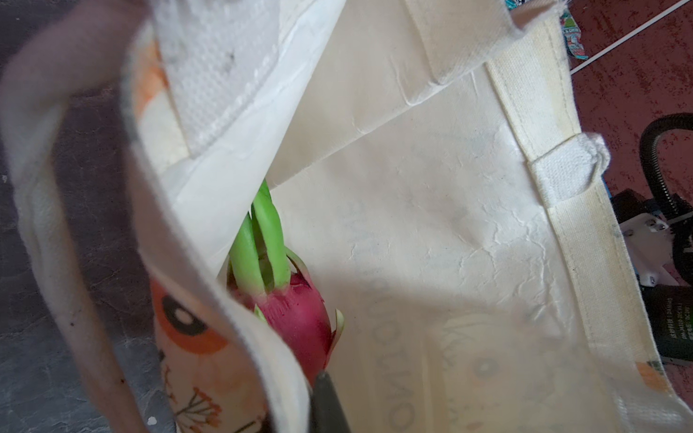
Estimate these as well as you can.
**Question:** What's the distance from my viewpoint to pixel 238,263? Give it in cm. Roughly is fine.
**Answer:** Approximately 19 cm

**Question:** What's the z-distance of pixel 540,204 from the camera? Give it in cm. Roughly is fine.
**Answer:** Approximately 23 cm

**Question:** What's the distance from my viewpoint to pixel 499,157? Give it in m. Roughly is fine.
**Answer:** Approximately 0.22 m

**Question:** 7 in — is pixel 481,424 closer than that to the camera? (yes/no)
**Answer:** No

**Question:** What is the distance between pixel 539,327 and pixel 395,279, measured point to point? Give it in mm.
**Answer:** Approximately 108 mm

